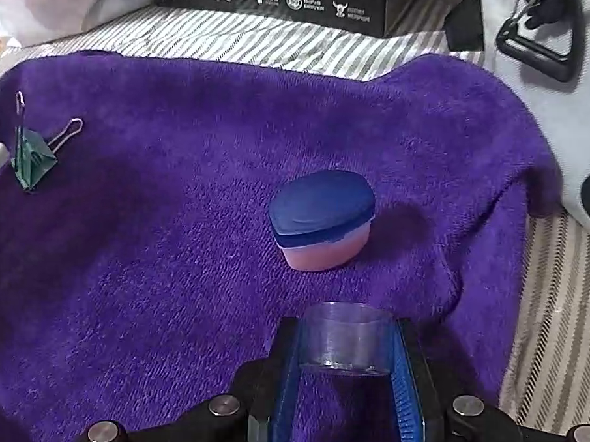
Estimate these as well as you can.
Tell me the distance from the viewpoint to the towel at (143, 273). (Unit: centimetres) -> Roughly 15.4cm.
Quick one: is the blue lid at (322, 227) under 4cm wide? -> Yes.
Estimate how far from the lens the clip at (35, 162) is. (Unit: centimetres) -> Roughly 17.4cm.
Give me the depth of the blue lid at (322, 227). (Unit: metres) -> Roughly 0.128m.
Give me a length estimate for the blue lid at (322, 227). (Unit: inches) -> Roughly 1.4in.
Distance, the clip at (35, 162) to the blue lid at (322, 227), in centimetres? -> Roughly 17.7cm.
